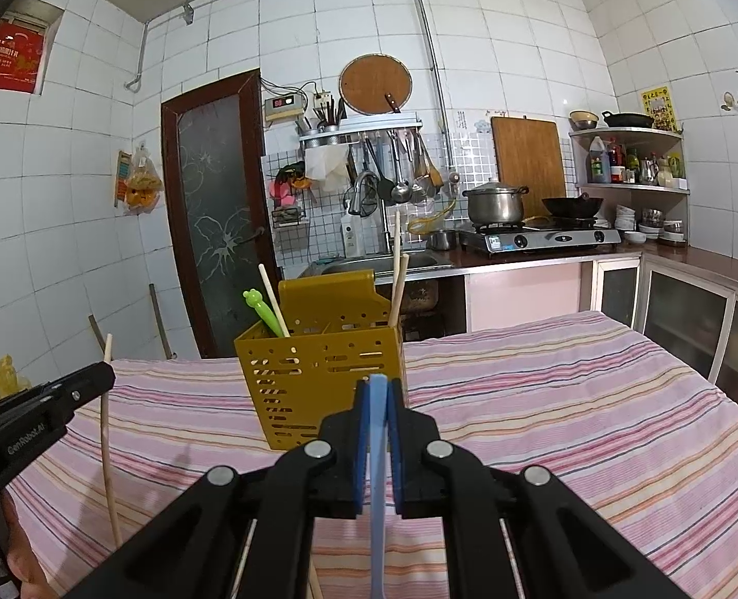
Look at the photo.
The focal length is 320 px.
Prompt: what is distance between the point at <566, 544> and the point at <283, 94>
1) 5.9 ft
2) 0.9 ft
3) 3.1 ft
4) 1.7 ft
Response: 1) 5.9 ft

Prompt: Is the point at <283, 94> farther from the camera than the point at <126, 370>?
1) Yes
2) No
Response: 1) Yes

Prompt: The point at <566, 544> is less than 0.07 ft from camera, true?
1) Yes
2) No
Response: 2) No

Prompt: From the camera, how far is the point at <122, 425>?
1) 3.7 ft
2) 1.1 ft
3) 2.5 ft
4) 1.6 ft
Response: 2) 1.1 ft

